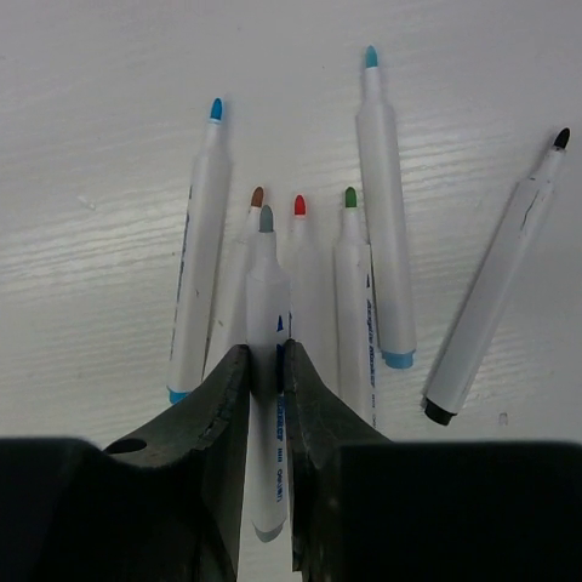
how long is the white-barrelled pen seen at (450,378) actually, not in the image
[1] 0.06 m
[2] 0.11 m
2
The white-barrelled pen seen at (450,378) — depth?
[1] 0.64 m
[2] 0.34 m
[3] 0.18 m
3
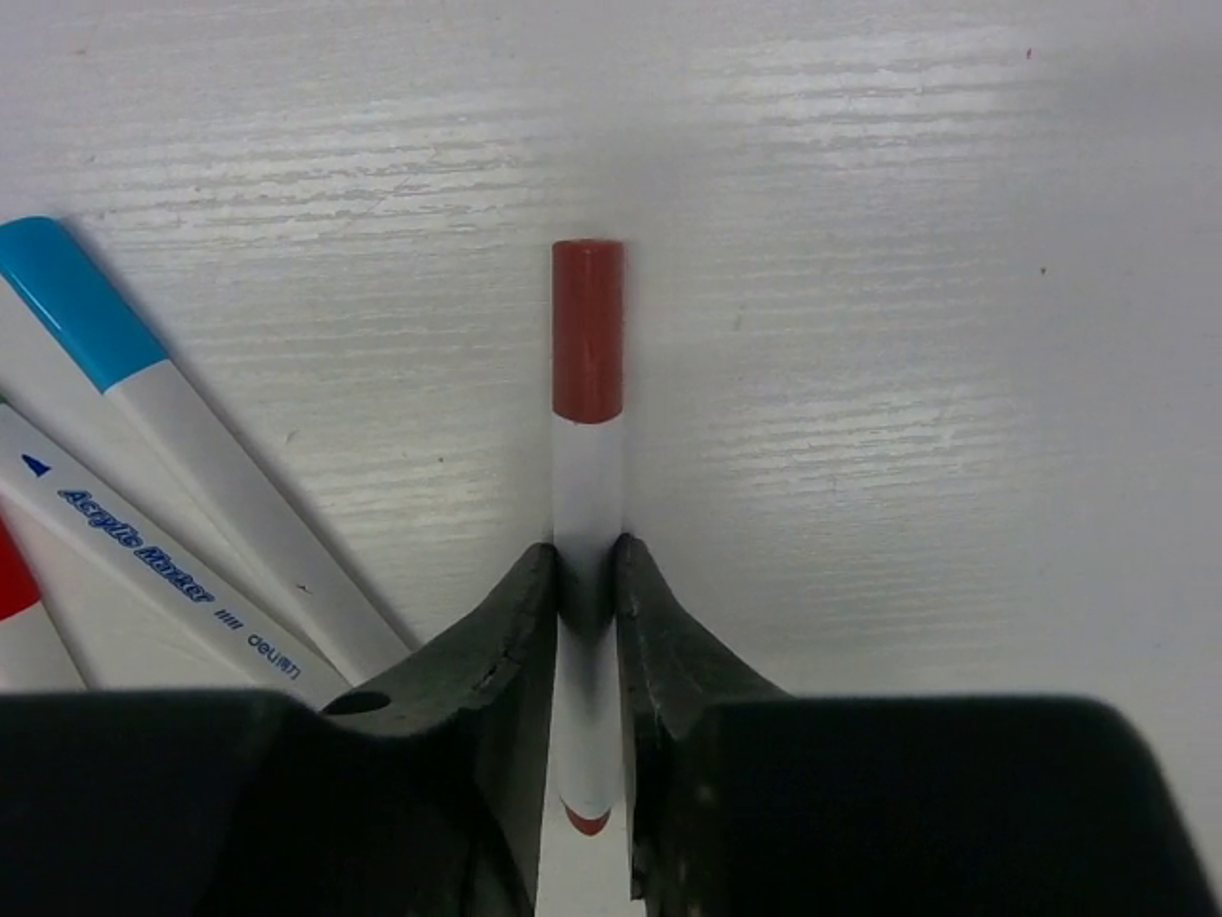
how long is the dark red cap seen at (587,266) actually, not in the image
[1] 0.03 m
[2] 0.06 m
1
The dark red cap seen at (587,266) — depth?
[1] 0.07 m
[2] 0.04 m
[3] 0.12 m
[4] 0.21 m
3
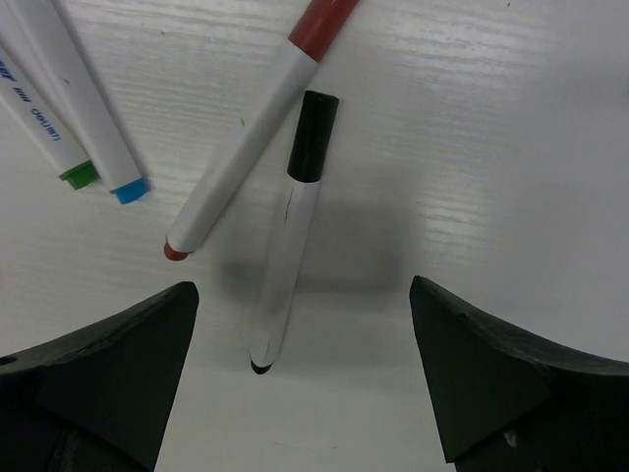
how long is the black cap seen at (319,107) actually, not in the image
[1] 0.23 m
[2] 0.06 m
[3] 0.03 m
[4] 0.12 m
3
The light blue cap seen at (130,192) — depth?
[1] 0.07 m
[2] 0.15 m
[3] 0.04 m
2
